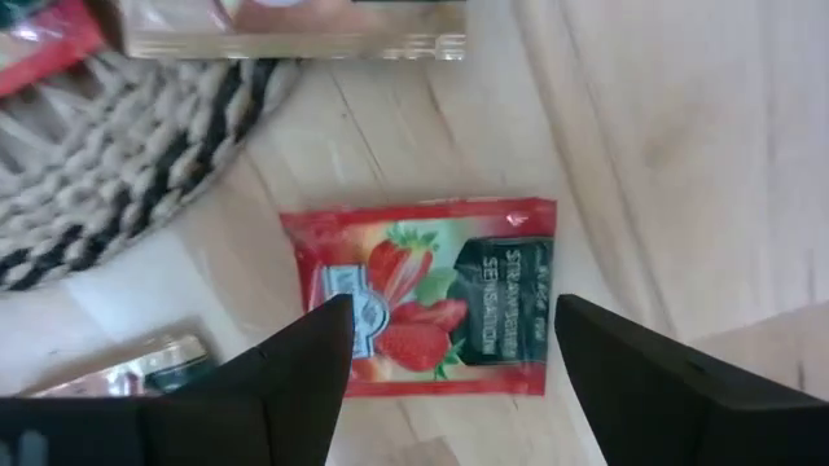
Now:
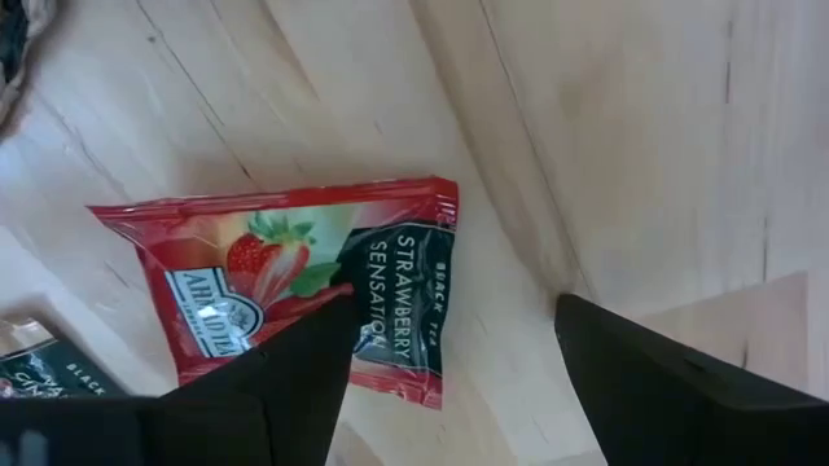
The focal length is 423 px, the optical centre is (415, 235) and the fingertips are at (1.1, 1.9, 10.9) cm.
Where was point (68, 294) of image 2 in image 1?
[222, 314]
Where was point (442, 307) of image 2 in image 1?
[544, 305]
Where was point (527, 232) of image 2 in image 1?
[616, 266]
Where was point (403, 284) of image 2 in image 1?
[511, 289]
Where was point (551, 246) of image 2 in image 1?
[636, 280]
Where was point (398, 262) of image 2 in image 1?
[507, 270]
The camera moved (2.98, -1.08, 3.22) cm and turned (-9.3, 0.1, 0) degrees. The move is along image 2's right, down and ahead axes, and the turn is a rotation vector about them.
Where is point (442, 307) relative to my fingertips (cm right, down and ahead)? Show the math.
In image 1: (544, 305)
Lens distortion: small
With the camera's turn undone = (544, 305) rotated by (9.3, -0.1, 0) degrees = (541, 236)
Disparity in x = 541 - 442 = 99 px
Pixels from centre = 541 - 415 = 126 px
Depth = (focal length × move right - pixels from centre × move ahead) / disparity = (423 × 2.98 - 126 × 3.22) / 99 = (1260.54 - 405.72) / 99 = 854.82 / 99 = 8.6 cm
Right of the camera = (x - centre x) × depth / focal length = (442 - 415) × 8.6 / 423 = 0.5 cm
Down from the camera = (y - centre y) × depth / focal length = (307 - 235) × 8.6 / 423 = 1.5 cm
Offset = (right, down, depth) - fingertips = (0.5, 1.5, 8.6) - (1.1, 1.9, 10.9) = (-0.6, -0.4, -2.3) cm
Between the fingers? maybe
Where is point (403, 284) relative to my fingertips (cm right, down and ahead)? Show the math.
In image 1: (511, 289)
Lens distortion: small
With the camera's turn undone = (511, 289) rotated by (9.3, -0.1, 0) degrees = (510, 220)
Disparity in x = 510 - 403 = 107 px
Pixels from centre = 510 - 415 = 95 px
Depth = (focal length × move right - pixels from centre × move ahead) / disparity = (423 × 2.98 - 95 × 3.22) / 107 = (1260.54 - 305.9) / 107 = 954.64 / 107 = 8.9 cm
Right of the camera = (x - centre x) × depth / focal length = (403 - 415) × 8.9 / 423 = -0.3 cm
Down from the camera = (y - centre y) × depth / focal length = (284 - 235) × 8.9 / 423 = 1.0 cm
Offset = (right, down, depth) - fingertips = (-0.3, 1.0, 8.9) - (1.1, 1.9, 10.9) = (-1.4, -0.9, -2.0) cm
Between the fingers? maybe
